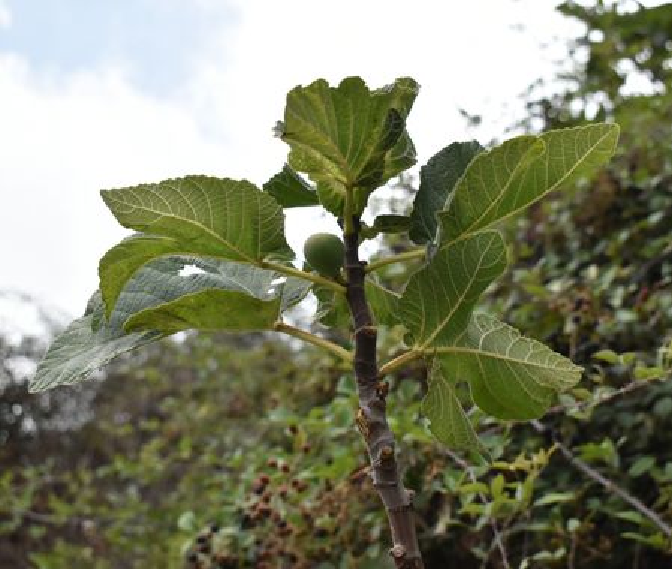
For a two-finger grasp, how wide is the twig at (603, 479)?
About 0.9 cm

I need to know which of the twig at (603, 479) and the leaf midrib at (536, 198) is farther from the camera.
The twig

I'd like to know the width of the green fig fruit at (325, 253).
About 2.6 cm

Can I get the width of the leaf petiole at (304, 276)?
About 0.4 cm

